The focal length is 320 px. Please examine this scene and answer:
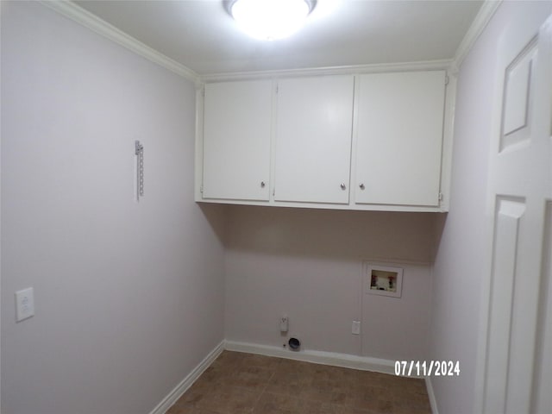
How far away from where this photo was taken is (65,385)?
1.39 metres

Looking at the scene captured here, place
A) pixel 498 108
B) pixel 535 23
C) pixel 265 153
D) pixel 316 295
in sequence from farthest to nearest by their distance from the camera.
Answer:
pixel 316 295 → pixel 265 153 → pixel 498 108 → pixel 535 23

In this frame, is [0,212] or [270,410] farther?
[270,410]

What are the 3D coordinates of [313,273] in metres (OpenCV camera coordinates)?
(0.32, 0.57, 2.70)

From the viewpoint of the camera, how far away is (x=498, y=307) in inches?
29.6

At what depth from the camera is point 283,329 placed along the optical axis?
2.74 meters

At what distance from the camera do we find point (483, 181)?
1.30m

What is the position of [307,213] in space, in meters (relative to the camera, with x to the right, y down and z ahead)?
(0.27, 0.05, 2.69)

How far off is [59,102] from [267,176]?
1.26m

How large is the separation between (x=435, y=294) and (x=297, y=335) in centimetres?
117

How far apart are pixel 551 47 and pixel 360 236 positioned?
6.92 feet

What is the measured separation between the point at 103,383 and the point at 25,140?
3.96 ft

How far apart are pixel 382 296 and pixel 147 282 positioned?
70.1 inches

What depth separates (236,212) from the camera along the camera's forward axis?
9.35ft

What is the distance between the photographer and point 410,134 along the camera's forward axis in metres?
1.97

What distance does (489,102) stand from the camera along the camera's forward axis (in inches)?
49.4

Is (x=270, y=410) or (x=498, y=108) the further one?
(x=270, y=410)

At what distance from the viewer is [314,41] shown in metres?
1.67

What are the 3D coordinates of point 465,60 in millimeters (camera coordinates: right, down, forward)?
(1006, -777, 1690)

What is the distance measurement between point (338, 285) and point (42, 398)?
2003 millimetres

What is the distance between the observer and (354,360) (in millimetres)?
2607

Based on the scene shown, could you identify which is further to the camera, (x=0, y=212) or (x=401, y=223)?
(x=401, y=223)

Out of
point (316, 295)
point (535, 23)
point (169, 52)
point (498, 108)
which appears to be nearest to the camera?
point (535, 23)
